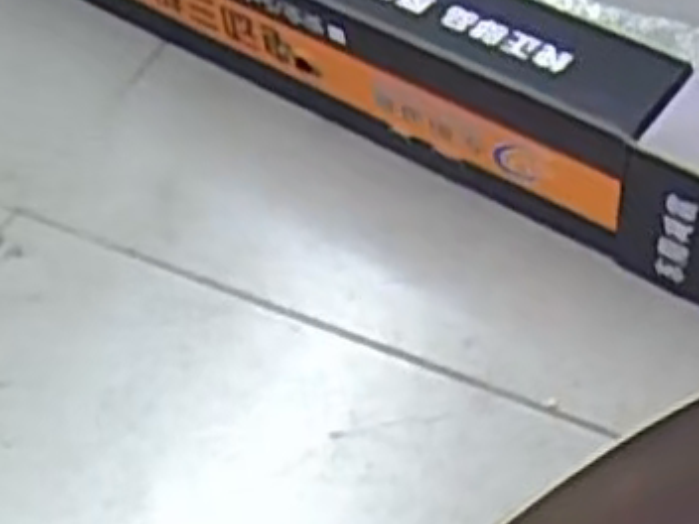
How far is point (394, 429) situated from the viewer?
65.9 cm

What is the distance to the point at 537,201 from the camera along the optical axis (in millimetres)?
734

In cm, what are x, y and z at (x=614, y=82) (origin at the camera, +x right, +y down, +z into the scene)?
(13.3, -9.1, 67.2)

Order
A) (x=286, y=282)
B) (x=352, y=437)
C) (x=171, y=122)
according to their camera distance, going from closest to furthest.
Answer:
(x=352, y=437), (x=286, y=282), (x=171, y=122)

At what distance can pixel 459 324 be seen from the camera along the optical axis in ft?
2.289

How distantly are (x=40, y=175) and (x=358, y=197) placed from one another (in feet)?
0.615

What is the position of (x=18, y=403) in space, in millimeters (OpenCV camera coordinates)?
(-167, 71, 677)

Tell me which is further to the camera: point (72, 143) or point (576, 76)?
point (72, 143)

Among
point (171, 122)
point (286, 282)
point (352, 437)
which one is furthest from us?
point (171, 122)

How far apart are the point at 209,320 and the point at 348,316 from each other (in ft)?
0.242

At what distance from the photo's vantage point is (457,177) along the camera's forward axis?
76.7 centimetres

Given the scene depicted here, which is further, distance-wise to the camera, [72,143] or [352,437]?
[72,143]

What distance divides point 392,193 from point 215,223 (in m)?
0.104

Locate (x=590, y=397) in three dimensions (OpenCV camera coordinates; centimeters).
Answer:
(11.9, 6.7, 66.9)

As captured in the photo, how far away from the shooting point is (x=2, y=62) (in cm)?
85.2

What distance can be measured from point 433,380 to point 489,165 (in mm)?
134

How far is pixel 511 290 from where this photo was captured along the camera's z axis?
28.20 inches

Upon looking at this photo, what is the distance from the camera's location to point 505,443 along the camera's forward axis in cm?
65.3

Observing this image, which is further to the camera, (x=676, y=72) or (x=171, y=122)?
(x=171, y=122)

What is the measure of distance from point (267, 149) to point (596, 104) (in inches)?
8.51

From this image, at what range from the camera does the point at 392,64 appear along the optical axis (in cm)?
72.3

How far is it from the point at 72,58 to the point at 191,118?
4.40 inches

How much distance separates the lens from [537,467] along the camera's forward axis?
0.645m
